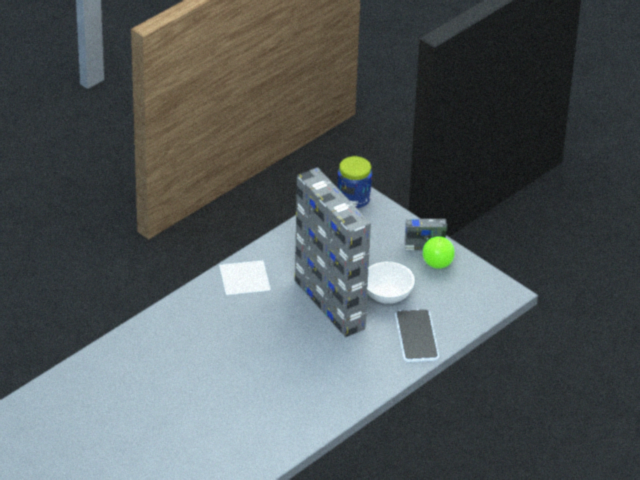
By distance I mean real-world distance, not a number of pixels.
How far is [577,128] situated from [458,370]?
111.6 cm

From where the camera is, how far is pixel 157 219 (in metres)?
6.86

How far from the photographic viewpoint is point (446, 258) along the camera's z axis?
17.957 feet

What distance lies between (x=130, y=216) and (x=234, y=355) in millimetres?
1734

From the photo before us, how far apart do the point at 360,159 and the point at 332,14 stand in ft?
4.68

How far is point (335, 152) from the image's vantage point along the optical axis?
7.19 metres

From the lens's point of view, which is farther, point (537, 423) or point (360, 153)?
point (360, 153)

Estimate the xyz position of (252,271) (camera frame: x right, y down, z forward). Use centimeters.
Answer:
(-15.1, 7.0, 548.6)

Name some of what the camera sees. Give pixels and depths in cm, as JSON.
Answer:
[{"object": "bowl", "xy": [389, 282], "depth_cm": 546.3}, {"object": "box", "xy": [332, 252], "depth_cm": 524.4}]

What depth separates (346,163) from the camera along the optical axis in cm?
562.5

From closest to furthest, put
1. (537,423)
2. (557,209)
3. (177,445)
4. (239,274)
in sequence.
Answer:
(177,445)
(239,274)
(537,423)
(557,209)

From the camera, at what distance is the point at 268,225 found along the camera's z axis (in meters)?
6.94

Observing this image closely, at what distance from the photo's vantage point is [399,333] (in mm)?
5339

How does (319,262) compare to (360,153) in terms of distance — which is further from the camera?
(360,153)

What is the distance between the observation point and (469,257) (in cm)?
554.3

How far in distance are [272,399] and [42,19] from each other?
277.6 centimetres

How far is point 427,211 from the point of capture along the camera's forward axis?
6.76 metres

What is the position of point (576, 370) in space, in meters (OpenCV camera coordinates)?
(0.682, 0.347, 6.525)
